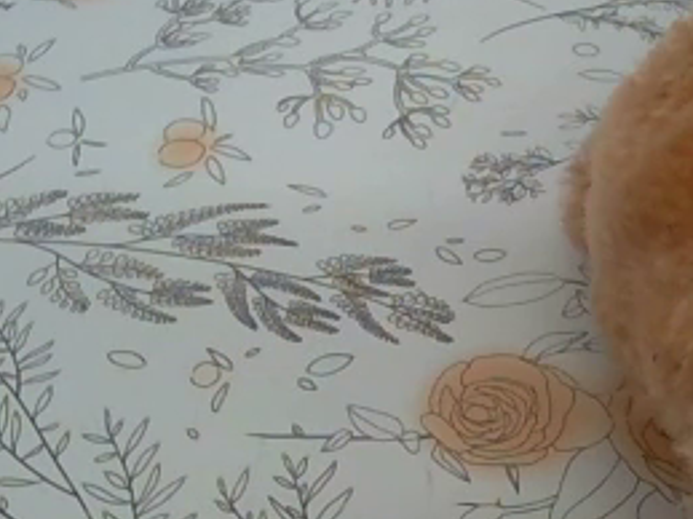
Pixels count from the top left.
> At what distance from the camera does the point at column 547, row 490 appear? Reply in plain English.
Its depth is about 0.181m.
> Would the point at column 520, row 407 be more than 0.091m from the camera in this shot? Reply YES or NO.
YES
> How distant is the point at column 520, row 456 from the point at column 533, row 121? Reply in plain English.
Around 0.096m, point to point.
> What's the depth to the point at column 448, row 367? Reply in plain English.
Its depth is about 0.204m.
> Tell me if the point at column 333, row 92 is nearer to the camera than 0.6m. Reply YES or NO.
YES
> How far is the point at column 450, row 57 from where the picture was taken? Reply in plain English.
Around 0.274m.
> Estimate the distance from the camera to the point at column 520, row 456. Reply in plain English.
Depth: 0.187m.
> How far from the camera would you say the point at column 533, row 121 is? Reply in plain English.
It's 0.253m away.
